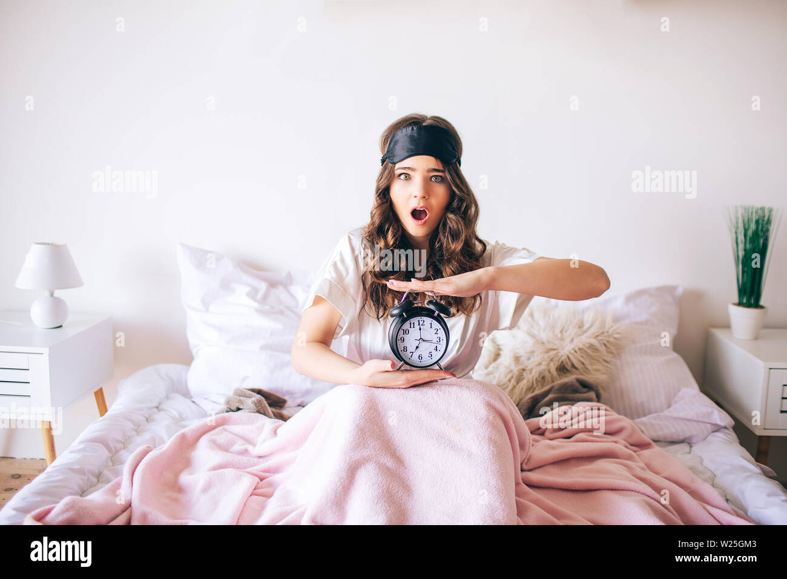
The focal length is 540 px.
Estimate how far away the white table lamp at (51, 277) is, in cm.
192.0
